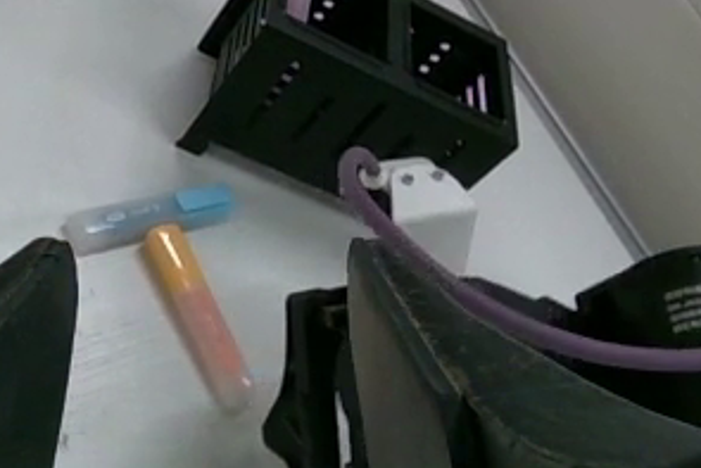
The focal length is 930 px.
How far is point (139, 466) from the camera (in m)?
0.49
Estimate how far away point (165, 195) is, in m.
0.60
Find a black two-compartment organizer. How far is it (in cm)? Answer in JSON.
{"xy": [331, 58], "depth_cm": 56.0}
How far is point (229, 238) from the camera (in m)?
0.61
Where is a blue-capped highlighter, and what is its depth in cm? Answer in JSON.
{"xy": [115, 224], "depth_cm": 56.2}
